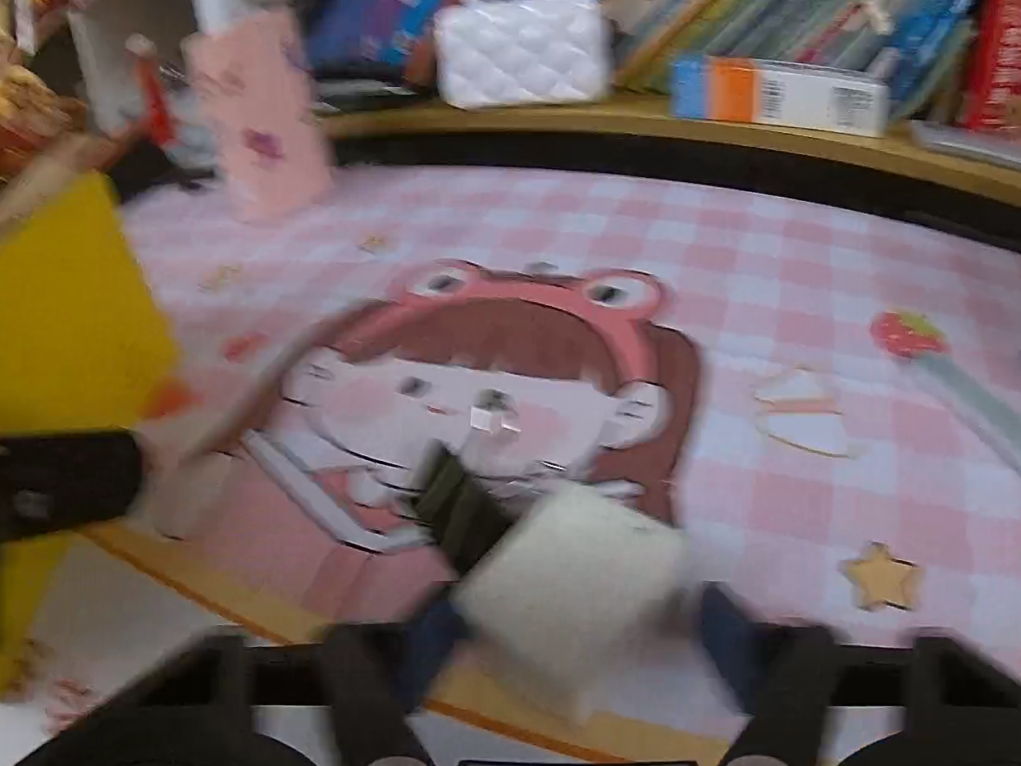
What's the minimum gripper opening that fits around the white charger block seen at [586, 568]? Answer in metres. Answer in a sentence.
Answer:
That'd be about 0.043 m.
